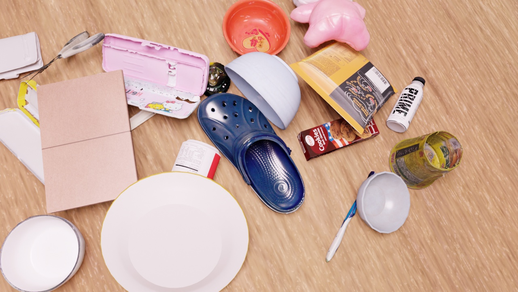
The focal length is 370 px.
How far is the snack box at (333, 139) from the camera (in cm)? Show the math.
Edge pixels: (301, 147), (374, 121)
Physical span ≈ 14.6 cm
Span in the image = √((374 - 301)² + (147 - 121)²) = 77 px
Distance = focal length · physical span / span in the image = 370 · 14.6 / 77 = 70.2 cm
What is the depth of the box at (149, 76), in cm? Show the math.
Edge pixels: (101, 63), (205, 89)
Physical span ≈ 18.3 cm
Span in the image = √((205 - 101)² + (89 - 63)²) = 107 px
Distance = focal length · physical span / span in the image = 370 · 18.3 / 107 = 63.3 cm
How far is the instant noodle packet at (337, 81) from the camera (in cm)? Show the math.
Edge pixels: (292, 64), (363, 131)
Physical span ≈ 17.8 cm
Span in the image = √((363 - 292)² + (131 - 64)²) = 98 px
Distance = focal length · physical span / span in the image = 370 · 17.8 / 98 = 67.2 cm
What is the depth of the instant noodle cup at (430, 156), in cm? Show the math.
Edge pixels: (397, 175), (454, 136)
Physical span ≈ 12.3 cm
Span in the image = √((454 - 397)² + (175 - 136)²) = 69 px
Distance = focal length · physical span / span in the image = 370 · 12.3 / 69 = 66.0 cm
